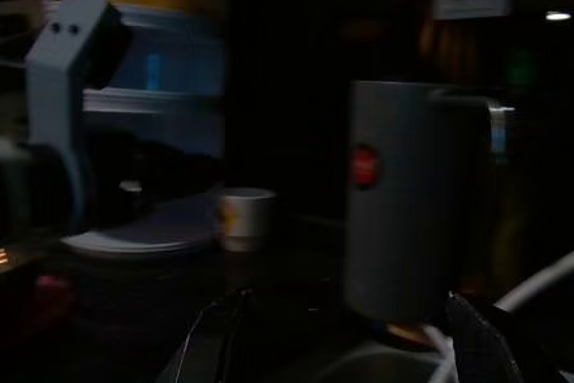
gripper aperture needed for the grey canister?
11.4 cm

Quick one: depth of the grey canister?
48.2 cm

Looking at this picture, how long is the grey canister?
23.6 cm

